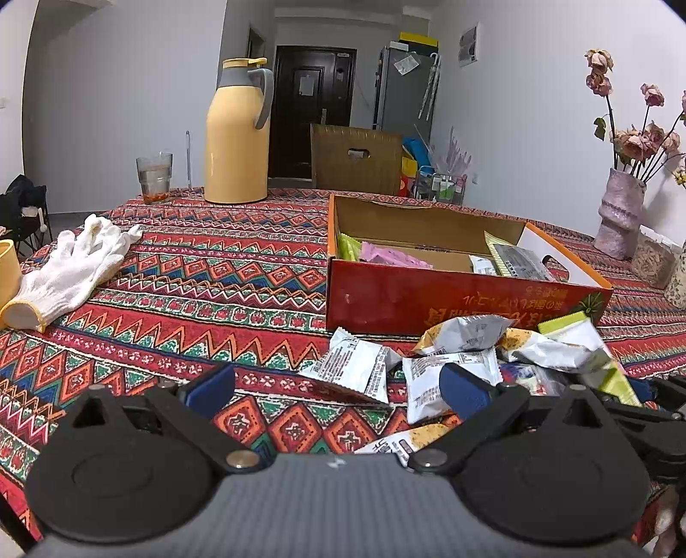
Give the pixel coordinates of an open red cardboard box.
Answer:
[428, 295]

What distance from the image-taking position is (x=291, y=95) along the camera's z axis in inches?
164.52

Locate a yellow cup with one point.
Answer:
(8, 274)

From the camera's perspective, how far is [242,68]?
1.671 feet

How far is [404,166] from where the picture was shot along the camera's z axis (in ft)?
8.526

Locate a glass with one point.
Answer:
(154,178)

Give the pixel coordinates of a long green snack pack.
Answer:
[619, 385]

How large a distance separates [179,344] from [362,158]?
1158 mm

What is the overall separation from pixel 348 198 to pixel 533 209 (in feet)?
4.018

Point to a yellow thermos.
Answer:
(236, 137)

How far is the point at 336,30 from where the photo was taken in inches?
141.21

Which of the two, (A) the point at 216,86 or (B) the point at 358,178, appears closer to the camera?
(B) the point at 358,178

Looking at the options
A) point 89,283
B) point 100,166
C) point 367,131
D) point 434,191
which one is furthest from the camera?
point 100,166

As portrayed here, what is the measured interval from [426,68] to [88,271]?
10.735 ft

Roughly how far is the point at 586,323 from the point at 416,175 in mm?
2306

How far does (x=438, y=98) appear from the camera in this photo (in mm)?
2565

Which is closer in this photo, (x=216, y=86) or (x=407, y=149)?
(x=216, y=86)

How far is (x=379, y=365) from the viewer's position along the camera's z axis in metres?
0.217

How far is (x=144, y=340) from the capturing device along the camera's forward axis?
23.8 cm

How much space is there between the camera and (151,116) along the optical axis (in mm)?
2236

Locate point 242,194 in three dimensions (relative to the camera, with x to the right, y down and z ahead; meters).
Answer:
(-0.195, -0.188, 0.617)

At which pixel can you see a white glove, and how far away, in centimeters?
(72,266), 28.9 centimeters

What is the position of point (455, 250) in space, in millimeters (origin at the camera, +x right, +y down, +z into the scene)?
(185, -58, 481)
